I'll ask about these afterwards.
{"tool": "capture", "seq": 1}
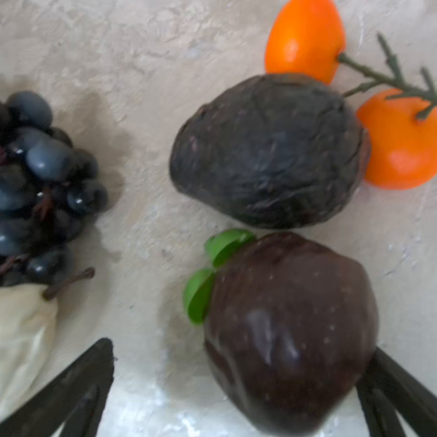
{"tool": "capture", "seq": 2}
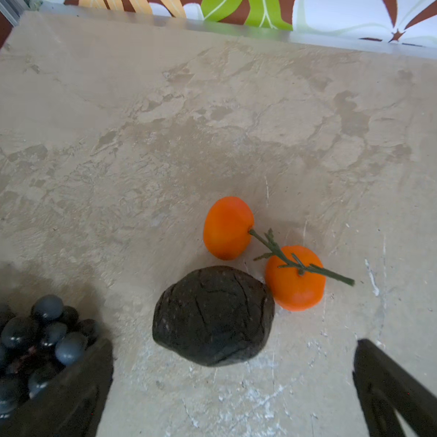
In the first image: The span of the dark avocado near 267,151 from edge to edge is 7 cm.
